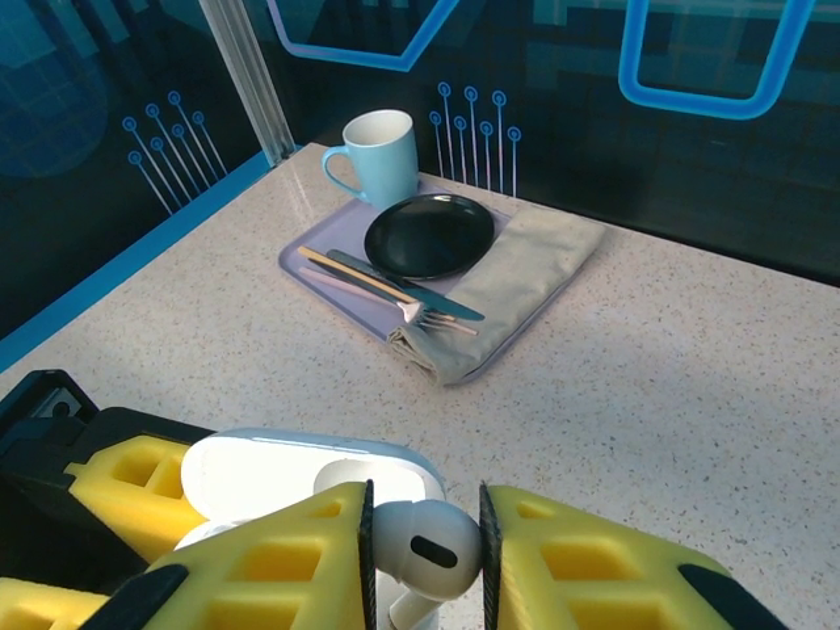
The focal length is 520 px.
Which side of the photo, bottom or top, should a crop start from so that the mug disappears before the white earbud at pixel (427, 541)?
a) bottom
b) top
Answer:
b
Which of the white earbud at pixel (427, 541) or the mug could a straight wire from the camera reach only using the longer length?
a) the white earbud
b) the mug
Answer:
b
